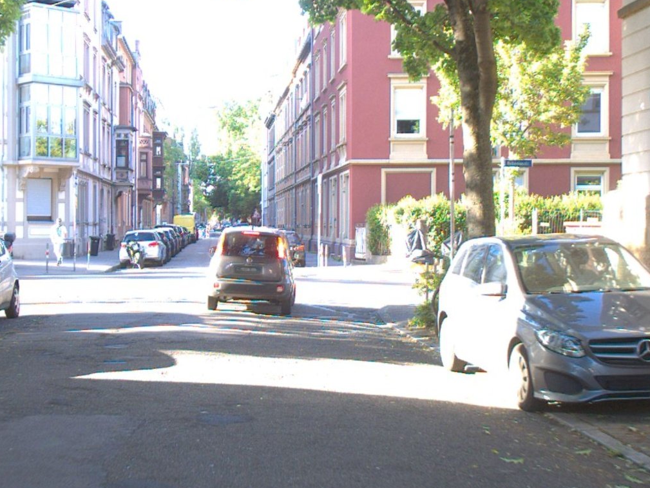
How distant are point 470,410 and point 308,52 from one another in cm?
5384

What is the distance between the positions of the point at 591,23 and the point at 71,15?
21.8 metres

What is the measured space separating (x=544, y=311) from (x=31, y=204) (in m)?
37.7

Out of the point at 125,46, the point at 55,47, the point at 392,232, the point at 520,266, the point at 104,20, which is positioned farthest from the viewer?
the point at 125,46

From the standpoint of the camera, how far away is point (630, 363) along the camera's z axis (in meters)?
9.27

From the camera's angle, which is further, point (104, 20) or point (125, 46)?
point (125, 46)

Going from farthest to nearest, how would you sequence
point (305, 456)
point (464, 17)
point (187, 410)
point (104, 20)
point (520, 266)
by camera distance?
1. point (104, 20)
2. point (464, 17)
3. point (520, 266)
4. point (187, 410)
5. point (305, 456)

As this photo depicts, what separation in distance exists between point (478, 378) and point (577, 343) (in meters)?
2.59

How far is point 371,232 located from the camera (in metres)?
41.2

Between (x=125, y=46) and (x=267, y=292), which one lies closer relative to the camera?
(x=267, y=292)

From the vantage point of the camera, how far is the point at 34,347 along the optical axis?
13.4 metres

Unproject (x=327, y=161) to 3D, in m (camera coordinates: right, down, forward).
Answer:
(0.13, -3.95, 52.18)

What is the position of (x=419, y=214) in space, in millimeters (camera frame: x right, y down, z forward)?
(3452, -1027, 38500)

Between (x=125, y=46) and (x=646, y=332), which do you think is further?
(x=125, y=46)

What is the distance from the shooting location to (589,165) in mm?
42137

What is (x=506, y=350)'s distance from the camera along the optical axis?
1063cm

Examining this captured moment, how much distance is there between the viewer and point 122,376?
35.2 feet

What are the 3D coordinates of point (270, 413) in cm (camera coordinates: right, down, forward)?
(-45, 134, 864)

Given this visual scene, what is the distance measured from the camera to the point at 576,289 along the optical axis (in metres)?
10.3

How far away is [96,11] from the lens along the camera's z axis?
55565 mm

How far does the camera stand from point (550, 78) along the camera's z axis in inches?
1272

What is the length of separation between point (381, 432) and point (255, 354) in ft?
16.4

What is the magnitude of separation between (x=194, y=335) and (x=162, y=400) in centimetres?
564
